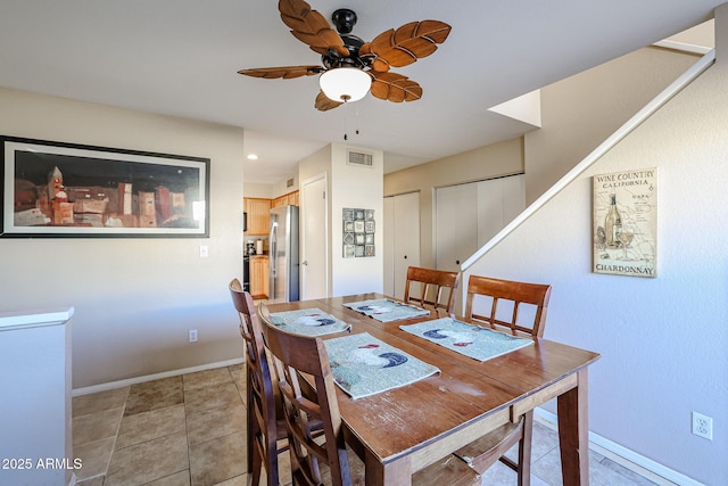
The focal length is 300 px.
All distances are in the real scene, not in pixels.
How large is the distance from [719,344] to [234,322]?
340 cm

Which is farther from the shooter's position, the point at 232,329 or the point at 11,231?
the point at 232,329

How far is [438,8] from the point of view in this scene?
1.44 metres

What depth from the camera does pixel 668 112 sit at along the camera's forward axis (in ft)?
5.13

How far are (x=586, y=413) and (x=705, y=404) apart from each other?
0.87 metres

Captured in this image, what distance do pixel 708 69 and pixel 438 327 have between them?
5.78 feet

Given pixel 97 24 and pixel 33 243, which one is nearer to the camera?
pixel 97 24

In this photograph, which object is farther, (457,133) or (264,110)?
(457,133)

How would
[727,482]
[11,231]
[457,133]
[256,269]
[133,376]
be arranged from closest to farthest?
[727,482]
[11,231]
[133,376]
[457,133]
[256,269]

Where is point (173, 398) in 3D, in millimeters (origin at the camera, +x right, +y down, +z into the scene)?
(-1478, 1209, 2363)

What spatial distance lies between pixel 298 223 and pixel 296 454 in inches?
152

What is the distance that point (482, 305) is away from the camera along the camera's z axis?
2379 mm

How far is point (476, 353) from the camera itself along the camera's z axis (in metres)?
1.17

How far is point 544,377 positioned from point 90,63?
2885 millimetres

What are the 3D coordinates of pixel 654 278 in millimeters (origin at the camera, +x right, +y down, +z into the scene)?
(1553, 188, 1628)

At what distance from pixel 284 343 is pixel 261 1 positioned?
151cm

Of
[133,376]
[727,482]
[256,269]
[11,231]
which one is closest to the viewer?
[727,482]

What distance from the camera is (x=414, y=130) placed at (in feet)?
10.2

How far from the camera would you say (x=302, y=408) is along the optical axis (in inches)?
33.0

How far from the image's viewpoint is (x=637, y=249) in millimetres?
1678

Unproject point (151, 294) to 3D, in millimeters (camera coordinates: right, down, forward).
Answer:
(-1869, 451, 2684)

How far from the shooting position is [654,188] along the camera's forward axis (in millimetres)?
1617

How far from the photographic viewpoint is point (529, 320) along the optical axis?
7.06 ft
